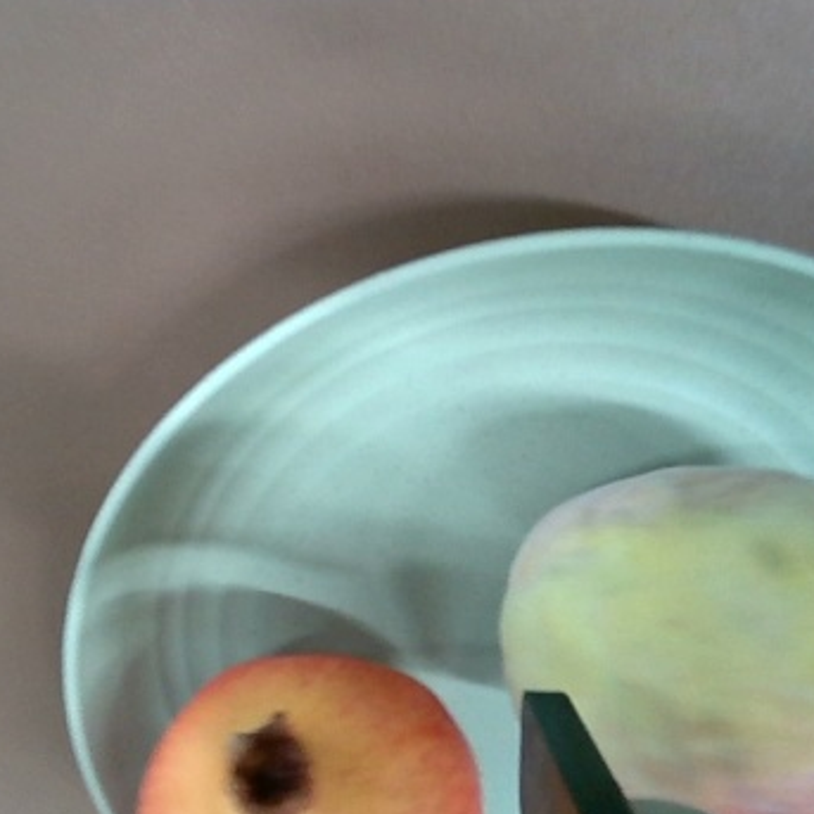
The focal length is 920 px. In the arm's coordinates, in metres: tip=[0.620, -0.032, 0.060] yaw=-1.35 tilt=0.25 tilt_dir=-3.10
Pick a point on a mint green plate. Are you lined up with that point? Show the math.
Mint green plate: pixel (340, 442)
Going straight down, the gripper lands at: (279, 556)
Gap right in the image ≈ 0.015 m
Gap up in the image ≈ 0.028 m
Image right, in the arm's axes = (cos(yaw), sin(yaw)) = (cos(-1.35), sin(-1.35)) = (0.219, -0.976)
Image up, in the arm's axes = (-sin(yaw), cos(yaw)) = (0.976, 0.219)
Move = gap right × image right + gap up × image up = 0.015 × (0.219, -0.976) + 0.028 × (0.976, 0.219) = (0.031, -0.009) m
New position = tip + move = (0.620, -0.032) + (0.031, -0.009) = (0.651, -0.041) m
Distance to move = √(0.031² + (-0.009)²) = 0.032 m
Lined up (within 0.02 m)? 0.032 ≥ 0.02, so no
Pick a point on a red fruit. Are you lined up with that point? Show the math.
Red fruit: pixel (309, 798)
Going straight down, the gripper lands at: (279, 556)
Gap right in the image ≈ 0.009 m
Gap up in the image ≈ -0.014 m
Image right, in the arm's axes = (cos(yaw), sin(yaw)) = (cos(-1.35), sin(-1.35)) = (0.219, -0.976)
Image up, in the arm's axes = (-sin(yaw), cos(yaw)) = (0.976, 0.219)
Move = gap right × image right + gap up × image up = 0.009 × (0.219, -0.976) + (-0.014) × (0.976, 0.219) = (-0.012, -0.012) m
New position = tip + move = (0.620, -0.032) + (-0.012, -0.012) = (0.608, -0.044) m
Distance to move = √((-0.012)² + (-0.012)²) = 0.017 m
Lined up (within 0.02 m)? 0.017 < 0.02, so yes
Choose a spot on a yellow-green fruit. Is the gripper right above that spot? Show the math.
Yellow-green fruit: pixel (734, 641)
Going straight down, the gripper lands at: (279, 556)
Gap right in the image ≈ 0.081 m
Gap up in the image ≈ 0.016 m (measured parallel to the ground, though from here the point appears below the landing spot)
Image right, in the arm's axes = (cos(yaw), sin(yaw)) = (cos(-1.35), sin(-1.35)) = (0.219, -0.976)
Image up, in the arm's axes = (-sin(yaw), cos(yaw)) = (0.976, 0.219)
Move = gap right × image right + gap up × image up = 0.081 × (0.219, -0.976) + 0.016 × (0.976, 0.219) = (0.033, -0.076) m
New position = tip + move = (0.620, -0.032) + (0.033, -0.076) = (0.653, -0.108) m
Distance to move = √(0.033² + (-0.076)²) = 0.083 m
Lined up (within 0.02 m)? 0.083 ≥ 0.02, so no
